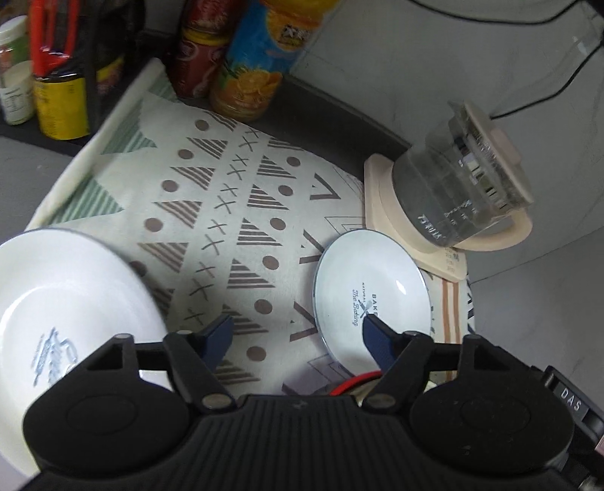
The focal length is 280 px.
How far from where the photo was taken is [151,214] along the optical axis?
0.243m

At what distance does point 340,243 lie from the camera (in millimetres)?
300

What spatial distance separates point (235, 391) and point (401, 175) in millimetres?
314

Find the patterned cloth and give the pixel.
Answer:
(227,211)

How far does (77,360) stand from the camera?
16.2 centimetres

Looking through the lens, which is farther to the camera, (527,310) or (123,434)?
(527,310)

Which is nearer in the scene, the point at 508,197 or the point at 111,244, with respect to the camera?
the point at 111,244

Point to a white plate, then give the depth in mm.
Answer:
(372, 295), 332 mm

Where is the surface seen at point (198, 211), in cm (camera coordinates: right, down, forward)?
(-10.0, -4.0, 26.7)

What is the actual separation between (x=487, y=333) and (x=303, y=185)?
96.6 cm

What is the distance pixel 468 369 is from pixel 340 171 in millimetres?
347

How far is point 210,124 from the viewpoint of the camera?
306 mm

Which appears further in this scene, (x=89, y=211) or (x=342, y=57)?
(x=342, y=57)

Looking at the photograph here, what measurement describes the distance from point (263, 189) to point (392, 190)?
16.8cm

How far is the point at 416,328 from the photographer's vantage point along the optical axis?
325 mm

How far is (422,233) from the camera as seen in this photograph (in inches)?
13.22

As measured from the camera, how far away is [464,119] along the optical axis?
24.9 centimetres

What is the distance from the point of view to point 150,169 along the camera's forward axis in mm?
257

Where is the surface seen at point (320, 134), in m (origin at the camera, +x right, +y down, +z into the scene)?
(0.030, -0.171, 0.383)
